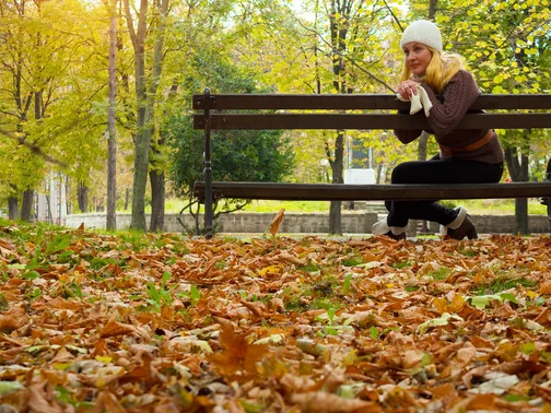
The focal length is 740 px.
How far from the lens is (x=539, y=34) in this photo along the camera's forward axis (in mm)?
14542

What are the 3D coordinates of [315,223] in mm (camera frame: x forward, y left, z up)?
(24641, -1320, -560)

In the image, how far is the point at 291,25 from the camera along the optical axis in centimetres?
1732

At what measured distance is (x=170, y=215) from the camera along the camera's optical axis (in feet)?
81.8

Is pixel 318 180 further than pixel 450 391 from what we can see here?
Yes

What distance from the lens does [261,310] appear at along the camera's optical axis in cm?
350

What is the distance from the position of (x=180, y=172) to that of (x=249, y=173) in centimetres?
159

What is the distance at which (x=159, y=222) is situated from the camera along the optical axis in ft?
67.1

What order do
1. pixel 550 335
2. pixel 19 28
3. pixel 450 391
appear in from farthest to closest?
1. pixel 19 28
2. pixel 550 335
3. pixel 450 391

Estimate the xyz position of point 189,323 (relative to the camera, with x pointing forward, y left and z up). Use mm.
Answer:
(3259, 375, -514)

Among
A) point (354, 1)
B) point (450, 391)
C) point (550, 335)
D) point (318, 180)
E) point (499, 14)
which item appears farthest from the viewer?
point (318, 180)

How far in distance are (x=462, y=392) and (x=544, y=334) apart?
92cm

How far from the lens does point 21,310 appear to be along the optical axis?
343 cm

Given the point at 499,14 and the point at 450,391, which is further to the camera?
the point at 499,14

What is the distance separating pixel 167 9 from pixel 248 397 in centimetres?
1690

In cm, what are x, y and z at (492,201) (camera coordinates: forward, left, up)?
(3356, -978, 22)

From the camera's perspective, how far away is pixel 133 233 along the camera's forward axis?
7.59 metres

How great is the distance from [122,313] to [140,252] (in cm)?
204

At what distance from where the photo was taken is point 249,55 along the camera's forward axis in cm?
2301

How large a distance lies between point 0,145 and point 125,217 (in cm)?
590

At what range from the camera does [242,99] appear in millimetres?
6108

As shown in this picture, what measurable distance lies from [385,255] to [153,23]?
14.0m

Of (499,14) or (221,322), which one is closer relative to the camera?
(221,322)
